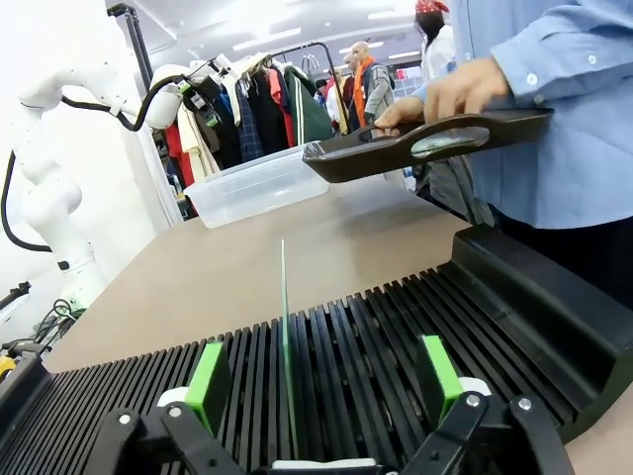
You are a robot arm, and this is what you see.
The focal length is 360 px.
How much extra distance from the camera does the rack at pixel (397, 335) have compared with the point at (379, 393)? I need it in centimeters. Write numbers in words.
four centimetres
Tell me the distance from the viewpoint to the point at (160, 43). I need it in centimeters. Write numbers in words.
three hundred fifty-one centimetres
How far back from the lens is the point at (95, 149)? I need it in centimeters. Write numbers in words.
one hundred seventy-one centimetres
